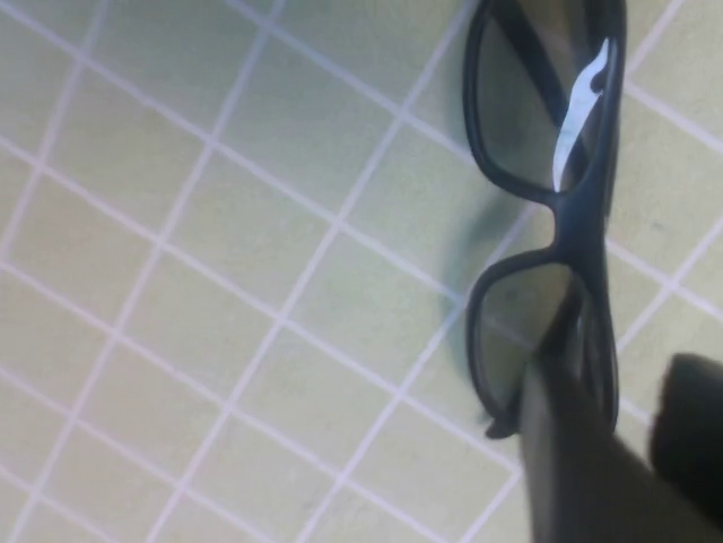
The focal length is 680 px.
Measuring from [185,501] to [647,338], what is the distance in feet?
0.57

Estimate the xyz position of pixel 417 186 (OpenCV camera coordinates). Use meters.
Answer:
(0.021, -0.029, 0.214)

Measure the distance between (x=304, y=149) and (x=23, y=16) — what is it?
101mm

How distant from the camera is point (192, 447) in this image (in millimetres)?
253

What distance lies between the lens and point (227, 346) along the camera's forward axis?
240mm

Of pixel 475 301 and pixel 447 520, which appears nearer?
pixel 475 301

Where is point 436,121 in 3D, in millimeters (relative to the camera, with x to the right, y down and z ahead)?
(26, -48, 208)

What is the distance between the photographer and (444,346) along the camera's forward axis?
227 mm

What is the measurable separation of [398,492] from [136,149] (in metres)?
0.15

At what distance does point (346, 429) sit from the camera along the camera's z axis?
0.790ft

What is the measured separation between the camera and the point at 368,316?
228 mm

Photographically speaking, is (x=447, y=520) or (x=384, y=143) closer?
(x=384, y=143)

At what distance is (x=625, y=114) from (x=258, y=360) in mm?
142

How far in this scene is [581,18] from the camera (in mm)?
192

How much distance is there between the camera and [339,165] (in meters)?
0.22

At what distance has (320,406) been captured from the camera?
240mm

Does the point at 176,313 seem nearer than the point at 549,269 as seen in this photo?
No

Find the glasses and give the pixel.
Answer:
(547, 204)
